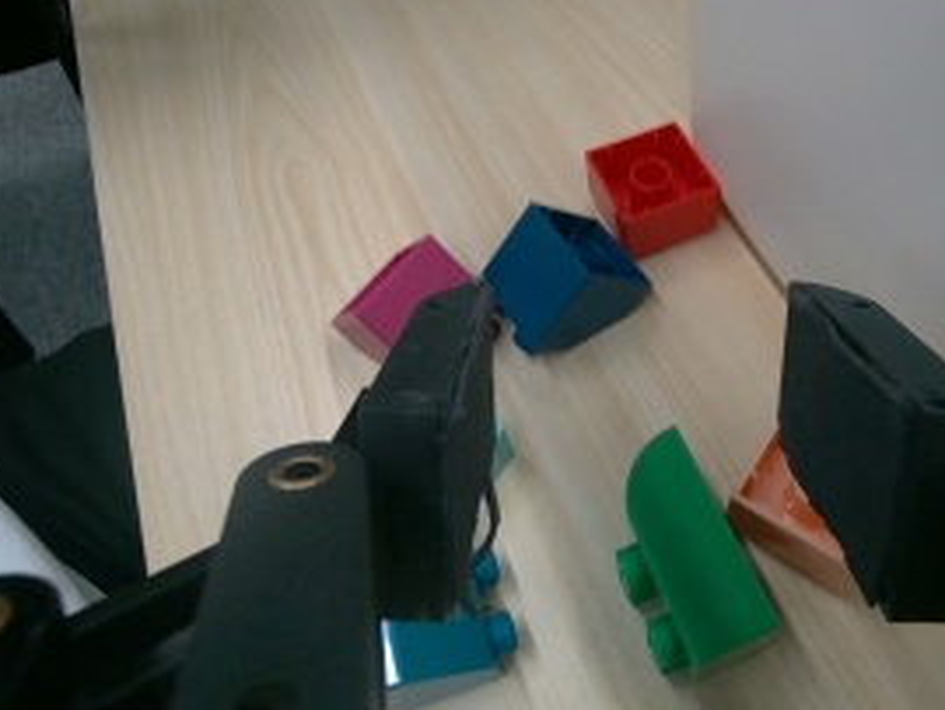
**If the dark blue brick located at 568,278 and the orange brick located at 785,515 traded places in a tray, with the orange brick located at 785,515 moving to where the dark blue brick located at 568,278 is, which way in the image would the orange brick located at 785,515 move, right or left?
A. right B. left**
B.

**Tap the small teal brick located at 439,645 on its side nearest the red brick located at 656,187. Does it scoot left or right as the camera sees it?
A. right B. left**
B.

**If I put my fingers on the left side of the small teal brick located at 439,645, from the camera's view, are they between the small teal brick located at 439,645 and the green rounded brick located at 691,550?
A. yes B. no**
B.

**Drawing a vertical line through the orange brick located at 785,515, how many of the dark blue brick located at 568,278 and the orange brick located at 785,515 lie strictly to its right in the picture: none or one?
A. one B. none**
B.

